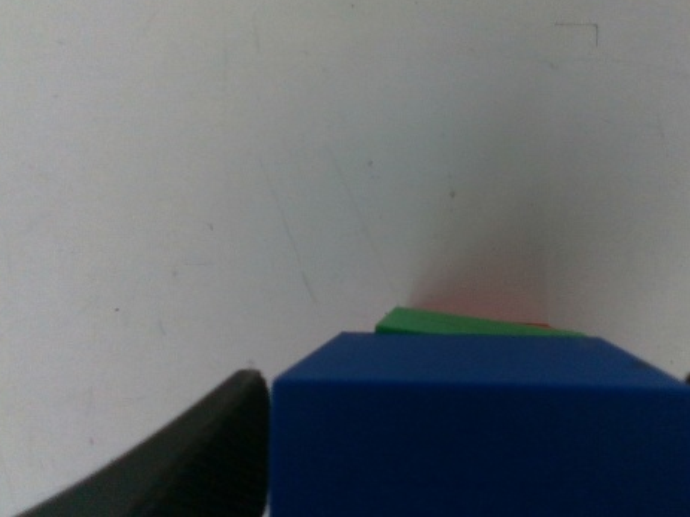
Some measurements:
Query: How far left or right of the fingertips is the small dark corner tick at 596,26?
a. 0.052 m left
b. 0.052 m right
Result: b
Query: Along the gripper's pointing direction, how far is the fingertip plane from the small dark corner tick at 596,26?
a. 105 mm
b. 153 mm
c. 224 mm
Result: b
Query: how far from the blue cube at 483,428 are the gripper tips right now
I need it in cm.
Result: 1.7 cm
